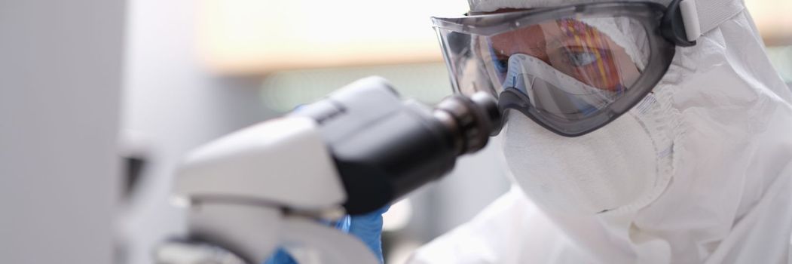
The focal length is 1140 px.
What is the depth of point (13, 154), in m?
0.523
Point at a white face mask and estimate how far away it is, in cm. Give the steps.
Pixel: (589, 156)
Opposite edges: (506, 127), (667, 180)
Size in pixels = √((667 − 506)² + (180 − 127)²) = 169 px
Real size ≈ 11.4 cm
Depth = focal length × real size ÷ size in pixels = 1140 × 11.4 ÷ 169 = 76.9 cm
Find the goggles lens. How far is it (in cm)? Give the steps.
Pixel: (556, 66)
Opposite edges: (447, 59), (663, 72)
Size in pixels = √((663 − 447)² + (72 − 59)²) = 216 px
Real size ≈ 14.4 cm
Depth = focal length × real size ÷ size in pixels = 1140 × 14.4 ÷ 216 = 76.0 cm
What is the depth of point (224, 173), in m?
0.521
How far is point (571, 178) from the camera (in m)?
0.767
